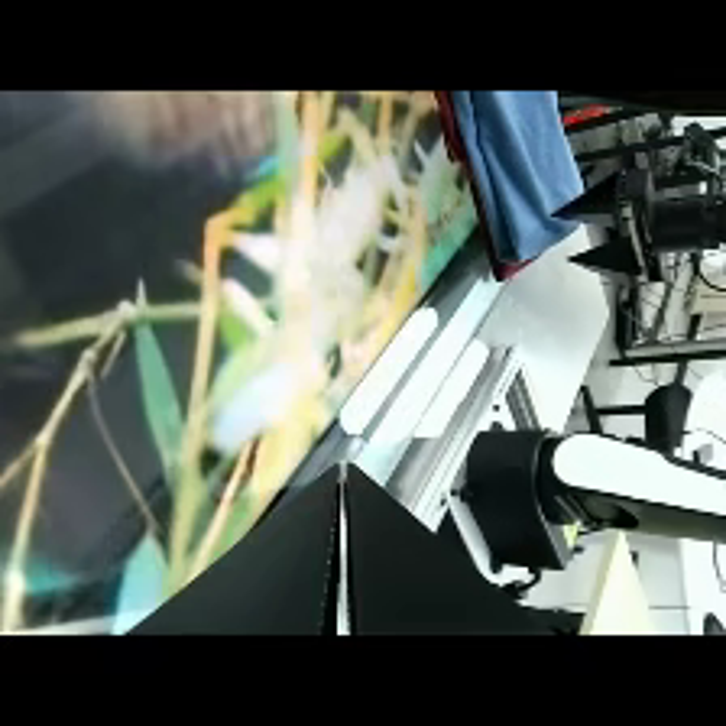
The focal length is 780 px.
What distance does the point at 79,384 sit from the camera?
0.468m

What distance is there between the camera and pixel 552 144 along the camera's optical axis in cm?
87.5

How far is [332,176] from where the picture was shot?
0.681m

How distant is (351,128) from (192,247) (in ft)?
0.786

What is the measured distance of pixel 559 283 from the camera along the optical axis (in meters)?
1.073

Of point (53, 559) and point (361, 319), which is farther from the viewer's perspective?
point (361, 319)

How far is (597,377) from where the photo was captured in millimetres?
3478

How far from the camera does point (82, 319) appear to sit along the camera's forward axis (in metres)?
0.472

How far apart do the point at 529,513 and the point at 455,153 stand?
1.280 feet

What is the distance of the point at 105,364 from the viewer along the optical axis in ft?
1.588

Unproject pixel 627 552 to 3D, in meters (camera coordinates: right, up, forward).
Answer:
(0.425, -0.261, 1.144)

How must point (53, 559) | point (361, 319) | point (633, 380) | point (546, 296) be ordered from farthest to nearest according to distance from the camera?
point (633, 380) → point (546, 296) → point (361, 319) → point (53, 559)

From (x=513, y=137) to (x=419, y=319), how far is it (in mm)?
223

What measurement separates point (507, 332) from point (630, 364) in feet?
10.018

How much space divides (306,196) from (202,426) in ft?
0.739

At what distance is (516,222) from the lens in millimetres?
839

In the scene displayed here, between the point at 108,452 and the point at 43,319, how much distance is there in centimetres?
9.1

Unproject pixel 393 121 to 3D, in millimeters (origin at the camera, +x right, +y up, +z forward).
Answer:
(55, 250, 766)

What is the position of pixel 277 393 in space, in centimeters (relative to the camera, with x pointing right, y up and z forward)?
(-4.8, -1.4, 61.1)

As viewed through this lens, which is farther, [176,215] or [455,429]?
[455,429]

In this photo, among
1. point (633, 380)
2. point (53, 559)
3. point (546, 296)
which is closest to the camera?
point (53, 559)

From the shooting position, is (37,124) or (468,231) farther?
(468,231)

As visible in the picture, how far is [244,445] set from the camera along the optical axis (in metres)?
0.579
